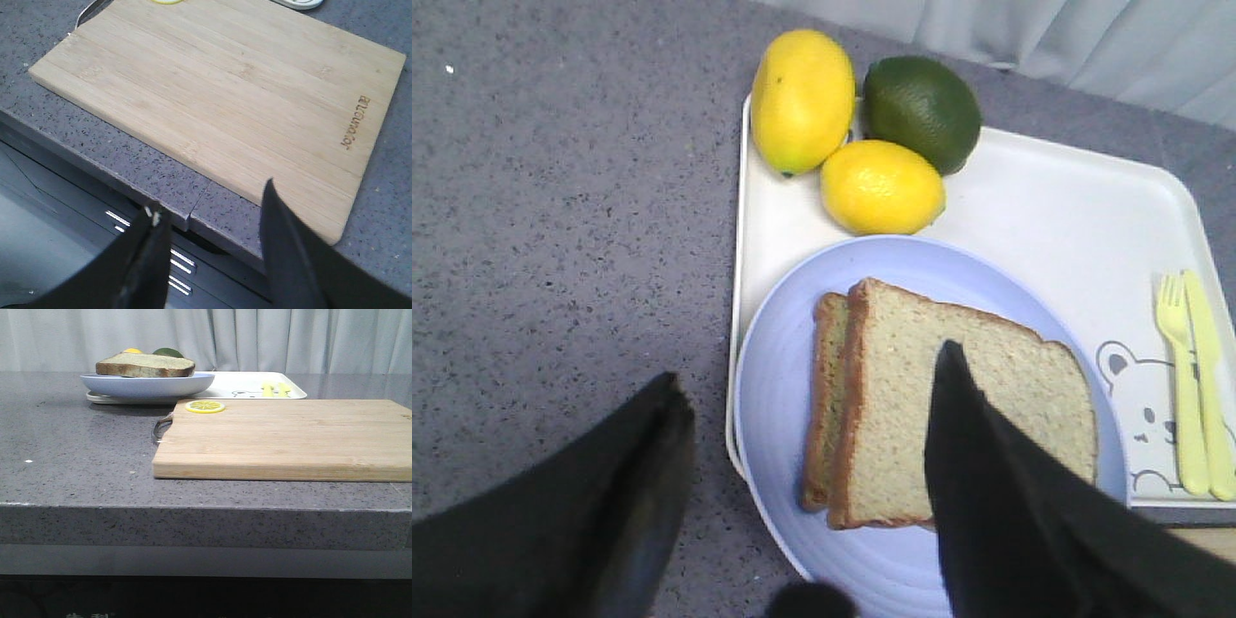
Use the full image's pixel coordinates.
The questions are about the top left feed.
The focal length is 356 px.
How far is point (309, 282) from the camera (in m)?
0.07
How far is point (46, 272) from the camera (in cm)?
96.4
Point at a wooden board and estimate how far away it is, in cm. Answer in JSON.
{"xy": [231, 84], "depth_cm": 36.6}
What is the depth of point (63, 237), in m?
1.01
